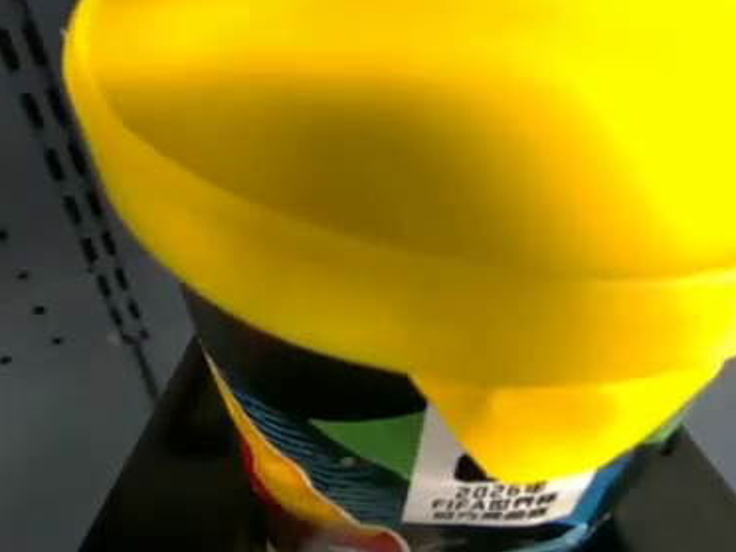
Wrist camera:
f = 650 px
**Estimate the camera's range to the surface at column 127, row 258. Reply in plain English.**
I'd say 324 mm.

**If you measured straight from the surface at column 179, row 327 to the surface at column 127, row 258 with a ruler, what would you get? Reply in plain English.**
approx 48 mm

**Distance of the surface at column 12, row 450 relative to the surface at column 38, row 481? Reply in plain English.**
24 mm or so.

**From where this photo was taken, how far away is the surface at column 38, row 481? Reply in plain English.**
289 mm from the camera.

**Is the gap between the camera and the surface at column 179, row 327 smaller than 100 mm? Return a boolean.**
false

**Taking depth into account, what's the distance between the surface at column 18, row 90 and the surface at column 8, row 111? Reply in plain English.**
About 11 mm, straight-line.

